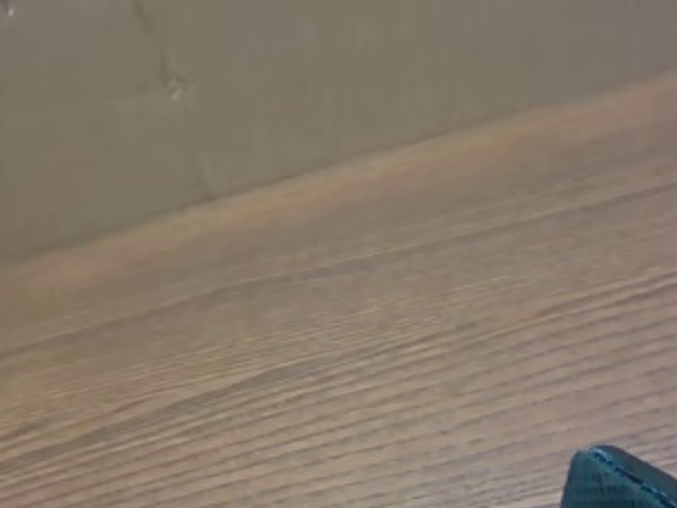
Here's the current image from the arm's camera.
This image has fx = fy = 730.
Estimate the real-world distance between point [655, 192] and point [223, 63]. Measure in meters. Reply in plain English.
Point [655, 192] and point [223, 63] are 0.325 m apart.
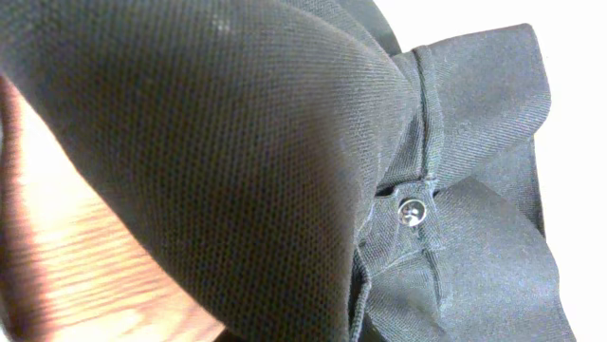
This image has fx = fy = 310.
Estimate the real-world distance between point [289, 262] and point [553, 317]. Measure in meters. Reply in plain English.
Point [289, 262] and point [553, 317] are 0.244 m apart.
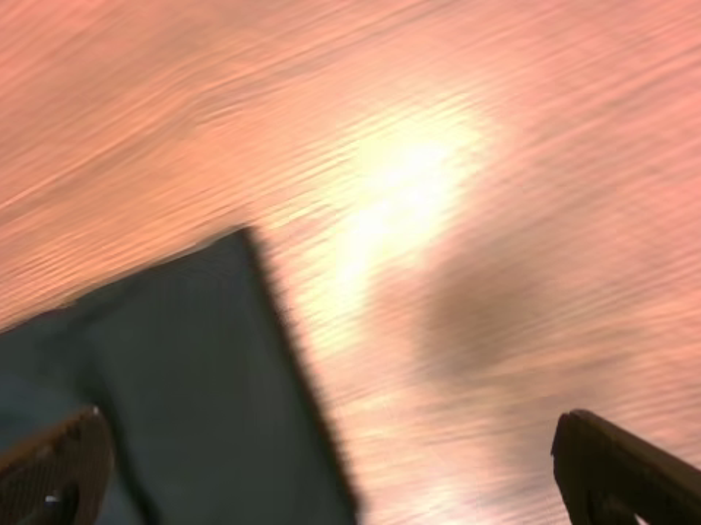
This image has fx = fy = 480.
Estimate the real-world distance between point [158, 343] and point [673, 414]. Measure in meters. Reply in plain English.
Point [158, 343] and point [673, 414] are 0.315 m apart.
